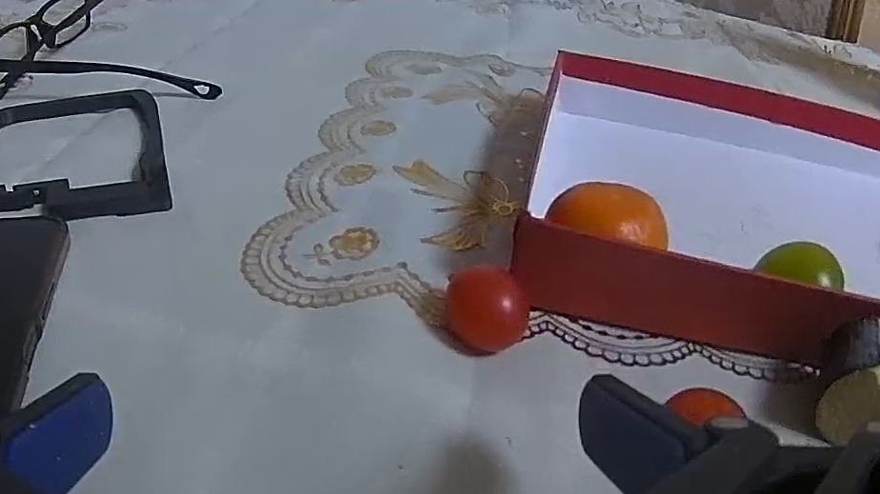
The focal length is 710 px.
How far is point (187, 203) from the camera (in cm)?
29.0
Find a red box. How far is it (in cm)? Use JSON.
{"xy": [745, 169], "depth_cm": 33.2}
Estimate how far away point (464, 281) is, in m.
0.22
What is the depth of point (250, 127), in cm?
35.7
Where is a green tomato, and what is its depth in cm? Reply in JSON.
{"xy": [797, 260], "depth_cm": 21.0}
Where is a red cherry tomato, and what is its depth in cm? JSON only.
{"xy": [486, 298], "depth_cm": 21.2}
